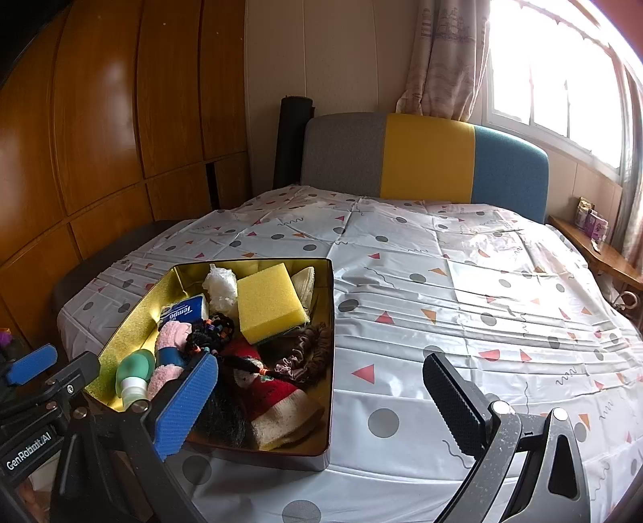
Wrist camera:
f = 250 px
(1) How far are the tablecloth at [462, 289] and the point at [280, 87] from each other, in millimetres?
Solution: Around 1404 millimetres.
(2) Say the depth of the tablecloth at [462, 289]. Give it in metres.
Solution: Around 0.381 metres.
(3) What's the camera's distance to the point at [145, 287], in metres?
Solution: Around 0.403 metres.
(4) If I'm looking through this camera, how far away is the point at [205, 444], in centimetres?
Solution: Around 13.8 centimetres.
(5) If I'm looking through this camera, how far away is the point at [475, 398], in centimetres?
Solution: Around 6.6 centimetres.
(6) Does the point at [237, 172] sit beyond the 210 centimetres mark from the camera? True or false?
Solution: False.
